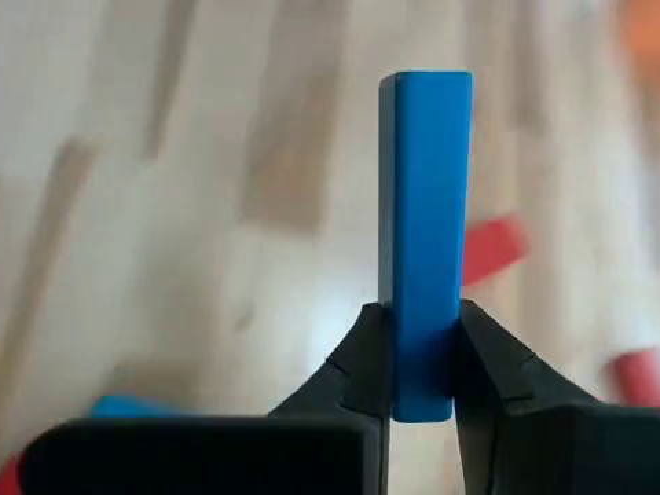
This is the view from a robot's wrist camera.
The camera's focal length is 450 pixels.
Measured from the camera, the point at column 552, row 279 is 29cm away.
Measured from the camera, the point at column 473, row 355 is 8cm away.
Measured from the camera, the point at column 528, row 178 is 31cm away.
Measured from the camera, the point at column 211, row 135 is 25cm away.
Measured from the camera, the point at column 616, row 330 is 30cm away.
Measured from the camera, the point at column 501, row 205 is 30cm away.
From the viewpoint of this photo, the point at column 347, row 314 is 25cm away.
